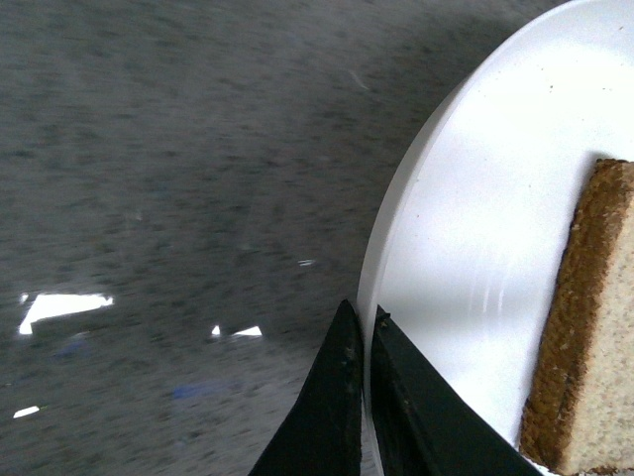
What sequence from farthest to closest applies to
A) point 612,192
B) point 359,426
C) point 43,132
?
point 612,192 > point 43,132 > point 359,426

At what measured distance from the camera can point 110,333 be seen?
11.7 centimetres

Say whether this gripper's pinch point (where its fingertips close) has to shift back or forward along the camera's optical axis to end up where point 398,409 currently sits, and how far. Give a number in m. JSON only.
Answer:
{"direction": "back", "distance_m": 0.030}

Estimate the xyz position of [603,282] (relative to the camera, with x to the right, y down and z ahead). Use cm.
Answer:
(9.3, 1.2, 12.7)

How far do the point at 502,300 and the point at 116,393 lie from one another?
0.126m

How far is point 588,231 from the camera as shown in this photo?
0.134 m

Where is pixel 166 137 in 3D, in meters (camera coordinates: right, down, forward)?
(-0.046, -0.033, 0.120)

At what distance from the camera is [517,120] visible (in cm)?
12.3

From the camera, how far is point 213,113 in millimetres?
125

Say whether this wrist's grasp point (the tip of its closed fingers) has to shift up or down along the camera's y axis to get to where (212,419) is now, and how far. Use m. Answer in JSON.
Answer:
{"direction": "down", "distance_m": 0.041}

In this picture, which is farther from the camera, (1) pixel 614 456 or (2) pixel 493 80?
(1) pixel 614 456

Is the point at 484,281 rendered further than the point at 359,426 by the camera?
Yes

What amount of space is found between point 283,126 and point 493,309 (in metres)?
0.093

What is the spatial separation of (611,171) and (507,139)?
0.043 metres

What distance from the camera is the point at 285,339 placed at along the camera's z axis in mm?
140

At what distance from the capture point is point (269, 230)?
135 millimetres

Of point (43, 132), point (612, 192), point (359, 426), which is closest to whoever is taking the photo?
point (359, 426)

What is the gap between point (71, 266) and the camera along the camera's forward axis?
0.369 ft

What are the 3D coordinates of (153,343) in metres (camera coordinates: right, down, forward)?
(-0.051, 0.031, 0.123)

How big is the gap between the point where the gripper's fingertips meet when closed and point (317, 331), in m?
0.046

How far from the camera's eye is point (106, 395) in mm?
118

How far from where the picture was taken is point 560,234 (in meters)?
0.138

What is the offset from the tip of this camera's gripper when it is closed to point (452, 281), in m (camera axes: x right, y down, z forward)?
(0.031, -0.007, 0.020)

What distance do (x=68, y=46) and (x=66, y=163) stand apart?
3.2 cm

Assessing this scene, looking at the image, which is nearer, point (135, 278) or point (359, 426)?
point (359, 426)

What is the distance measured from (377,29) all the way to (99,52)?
0.312 ft
